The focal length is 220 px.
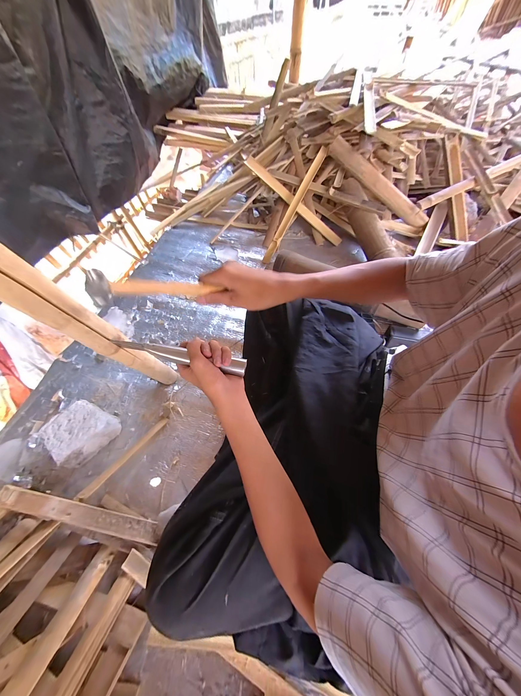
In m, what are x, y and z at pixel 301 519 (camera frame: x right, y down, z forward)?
(0.059, 0.248, 0.323)

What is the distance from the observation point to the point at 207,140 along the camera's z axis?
4.691ft

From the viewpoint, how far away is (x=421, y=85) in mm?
894

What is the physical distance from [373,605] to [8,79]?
147.5 cm

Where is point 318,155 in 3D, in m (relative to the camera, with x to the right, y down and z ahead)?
(0.234, -0.774, 0.897)

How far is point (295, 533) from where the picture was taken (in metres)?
0.307

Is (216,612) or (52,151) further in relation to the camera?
(52,151)

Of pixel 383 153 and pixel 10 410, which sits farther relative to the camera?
pixel 10 410

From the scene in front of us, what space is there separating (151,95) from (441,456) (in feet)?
6.435

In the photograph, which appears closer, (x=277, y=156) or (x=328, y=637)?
(x=328, y=637)

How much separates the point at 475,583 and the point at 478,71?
6.219 ft

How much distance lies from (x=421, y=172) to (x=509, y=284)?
119.0cm

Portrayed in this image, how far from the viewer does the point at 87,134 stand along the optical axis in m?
1.004

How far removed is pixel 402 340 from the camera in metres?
0.661

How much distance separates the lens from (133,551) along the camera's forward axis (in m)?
0.429

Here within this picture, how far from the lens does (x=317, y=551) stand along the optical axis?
1.004 feet

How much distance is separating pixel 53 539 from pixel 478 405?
74.9 centimetres

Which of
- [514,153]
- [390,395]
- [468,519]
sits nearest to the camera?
[468,519]

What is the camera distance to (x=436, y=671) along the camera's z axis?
152 millimetres

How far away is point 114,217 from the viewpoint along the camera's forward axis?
52.78 inches

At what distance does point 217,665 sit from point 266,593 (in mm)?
235

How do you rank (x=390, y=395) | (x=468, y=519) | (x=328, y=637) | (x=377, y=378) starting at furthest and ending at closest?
(x=377, y=378) → (x=390, y=395) → (x=328, y=637) → (x=468, y=519)

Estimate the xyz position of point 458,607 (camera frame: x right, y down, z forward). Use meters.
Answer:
(0.140, 0.184, 0.158)
